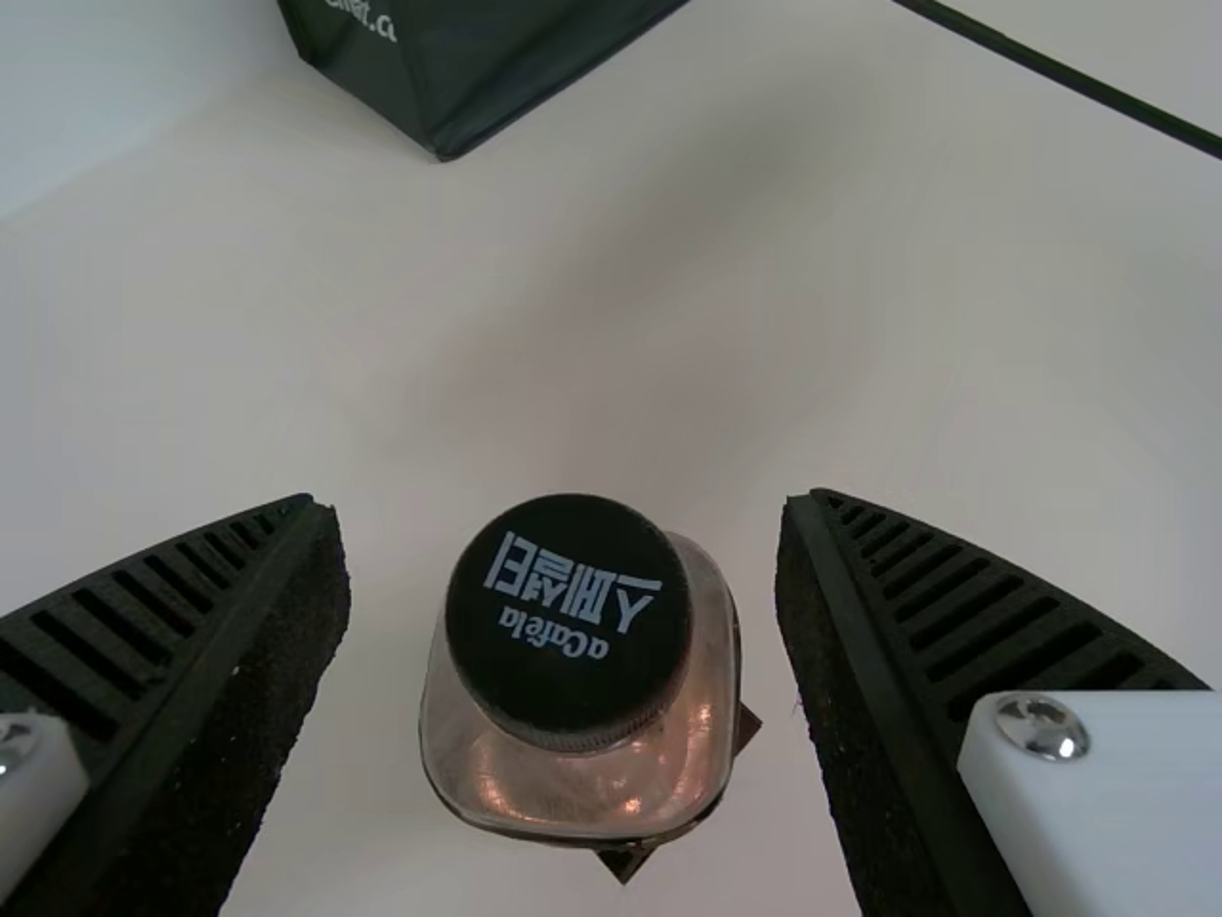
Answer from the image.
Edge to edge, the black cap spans 38 millimeters.
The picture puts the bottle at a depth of 110 millimeters.
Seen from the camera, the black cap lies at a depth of 116 millimeters.
